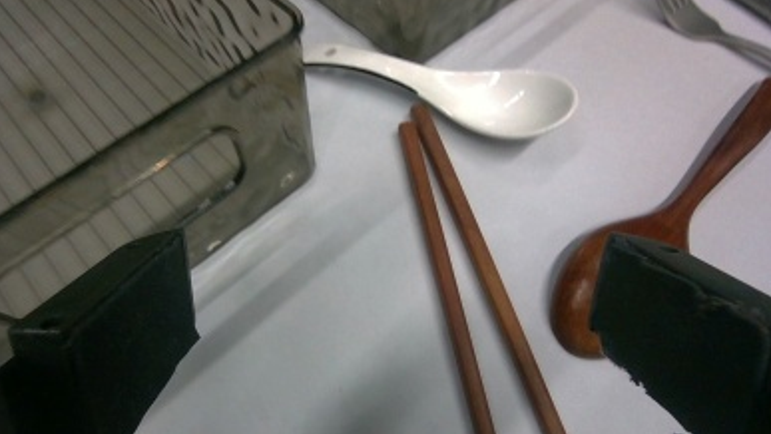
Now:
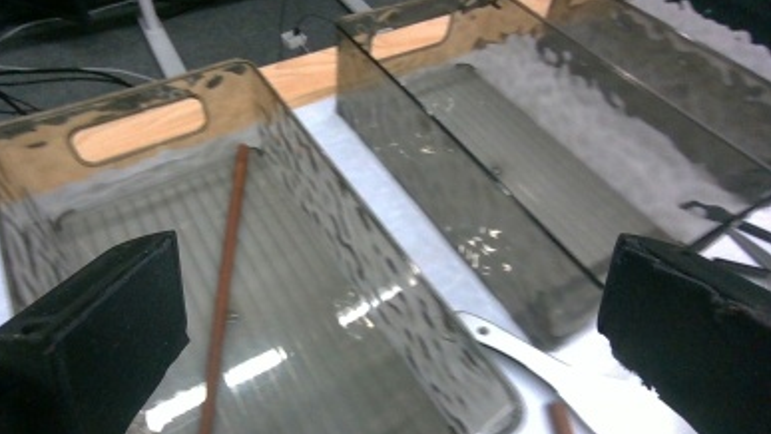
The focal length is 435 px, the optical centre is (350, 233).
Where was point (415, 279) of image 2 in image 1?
out of view
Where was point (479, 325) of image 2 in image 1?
[328, 48]
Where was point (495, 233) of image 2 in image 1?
out of view
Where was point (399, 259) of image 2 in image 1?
out of view
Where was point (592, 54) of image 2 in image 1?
out of view
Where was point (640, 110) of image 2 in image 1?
out of view
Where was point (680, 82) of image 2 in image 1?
out of view
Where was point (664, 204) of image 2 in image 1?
out of view
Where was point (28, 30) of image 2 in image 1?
out of view
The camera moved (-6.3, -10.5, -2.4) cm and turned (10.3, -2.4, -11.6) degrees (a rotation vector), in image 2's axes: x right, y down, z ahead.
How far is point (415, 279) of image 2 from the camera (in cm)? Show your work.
Same point in image 1: out of view, so can't triangulate
Depth ≈ 19.6 cm
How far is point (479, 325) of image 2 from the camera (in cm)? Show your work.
Same point in image 1: (328, 48)
Lens distortion: small
With the camera's turn undone = (328, 48) rotated by (-10.3, 2.4, 11.6) degrees = (375, 135)
Shift in y = 135 − 325 = -190 px
Pixels from centre = 135 − 233 = -98 px
Depth = (focal length × move down − pixels from centre × move ahead) ÷ shift = (435 × (-10.5) − (-98) × (-2.4)) ÷ (-190) = (-4567.5 − 235.2) ÷ (-190) = -4802.7 ÷ (-190) = 25.3 cm
